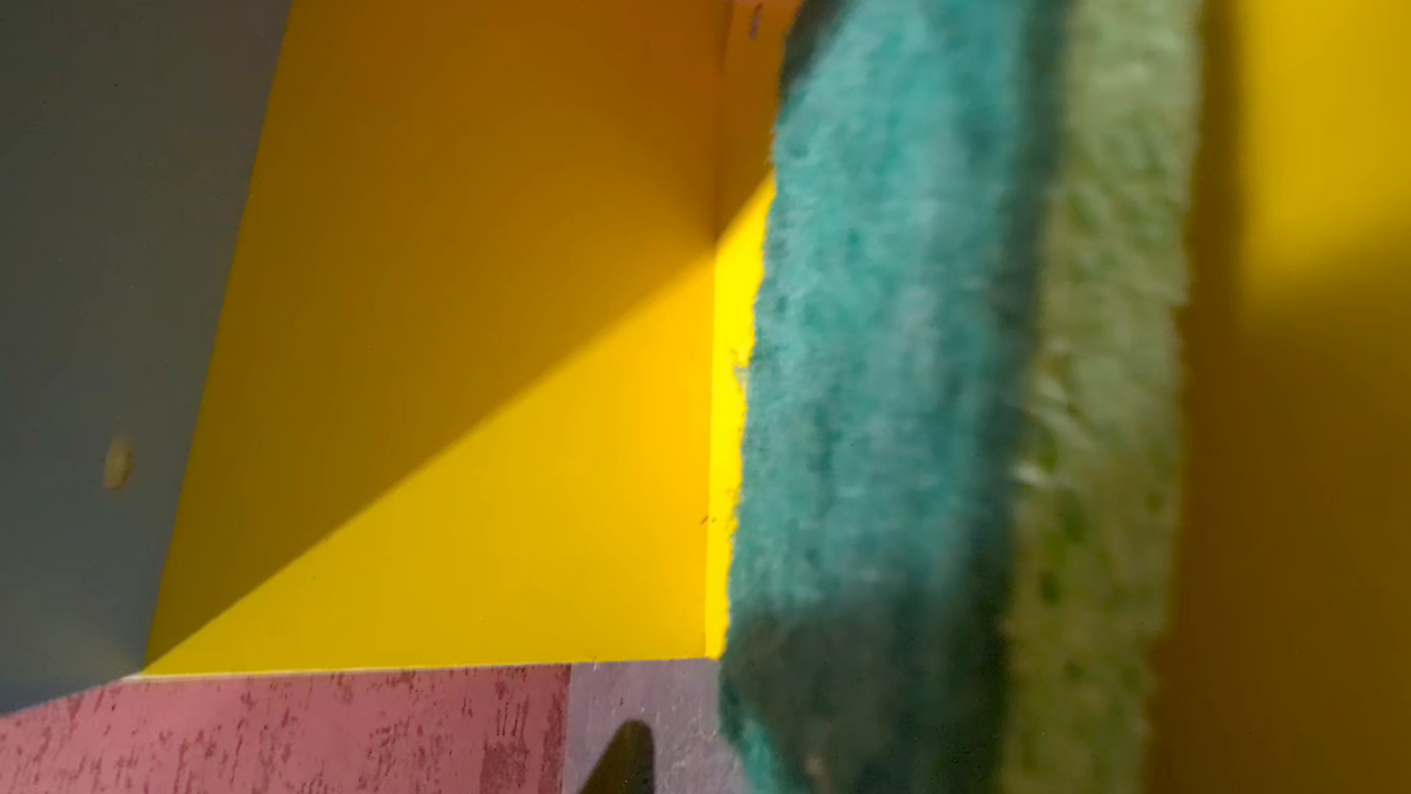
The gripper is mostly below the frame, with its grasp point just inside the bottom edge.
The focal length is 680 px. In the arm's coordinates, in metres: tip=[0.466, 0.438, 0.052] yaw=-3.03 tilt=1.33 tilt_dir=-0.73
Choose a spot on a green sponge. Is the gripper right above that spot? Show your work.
Green sponge: at (935, 90)
Where the gripper would land: (916, 743)
Error right in the image ≈ 0.052 m
Error up in the image ≈ 0.065 m
Image right, in the arm's axes = (cos(yaw), sin(yaw)) = (cos(-3.03), sin(-3.03)) = (-0.994, -0.111)
Image up, in the arm's axes = (-sin(yaw), cos(yaw)) = (0.111, -0.994)
Move = error right × image right + error up × image up = 0.052 × (-0.994, -0.111) + 0.065 × (0.111, -0.994) = (-0.044, -0.070) m
Target = tip + move = (0.466, 0.438) + (-0.044, -0.070) = (0.422, 0.368) m
Length of the move = √((-0.044)² + (-0.070)²) = 0.083 m
Lined up (within 0.02 m)? 0.083 ≥ 0.02, so no
